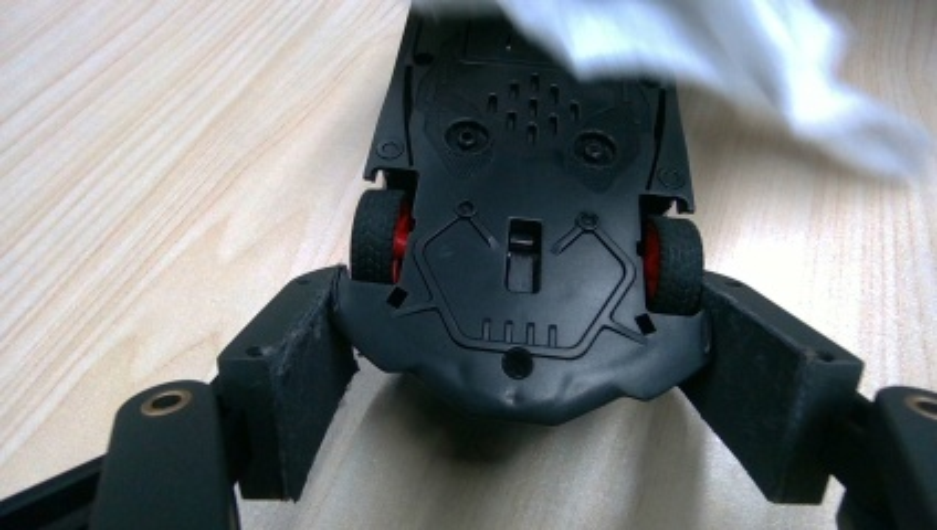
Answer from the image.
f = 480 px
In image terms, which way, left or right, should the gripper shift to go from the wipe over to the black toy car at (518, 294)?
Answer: Left
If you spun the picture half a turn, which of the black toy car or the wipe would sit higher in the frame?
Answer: The black toy car
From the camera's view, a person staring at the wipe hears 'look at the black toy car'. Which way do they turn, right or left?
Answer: Left
